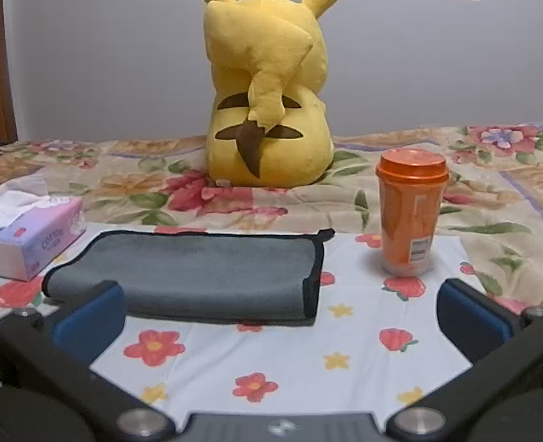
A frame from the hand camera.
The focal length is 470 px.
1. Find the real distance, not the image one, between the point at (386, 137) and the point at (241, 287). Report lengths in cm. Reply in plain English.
The distance from the point at (386, 137) to the point at (241, 287) is 70.8 centimetres.
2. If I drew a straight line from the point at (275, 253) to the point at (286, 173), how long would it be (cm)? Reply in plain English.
distance from the point at (275, 253) to the point at (286, 173) is roughly 28.5 centimetres
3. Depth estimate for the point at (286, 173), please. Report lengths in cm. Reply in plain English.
In camera coordinates, the point at (286, 173) has a depth of 82.7 centimetres.
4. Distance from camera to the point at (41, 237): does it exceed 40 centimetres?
Yes.
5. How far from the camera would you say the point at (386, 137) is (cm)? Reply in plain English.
The distance from the camera to the point at (386, 137) is 107.0 centimetres.
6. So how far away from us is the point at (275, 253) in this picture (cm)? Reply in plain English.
The camera is separated from the point at (275, 253) by 57.0 centimetres.
